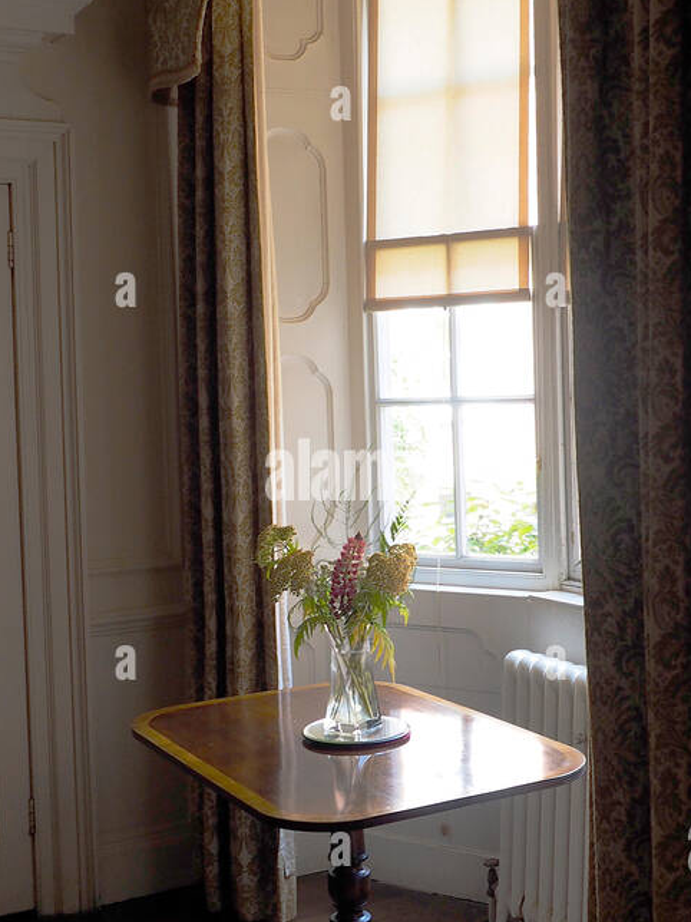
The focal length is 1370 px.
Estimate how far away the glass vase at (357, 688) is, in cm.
318.6
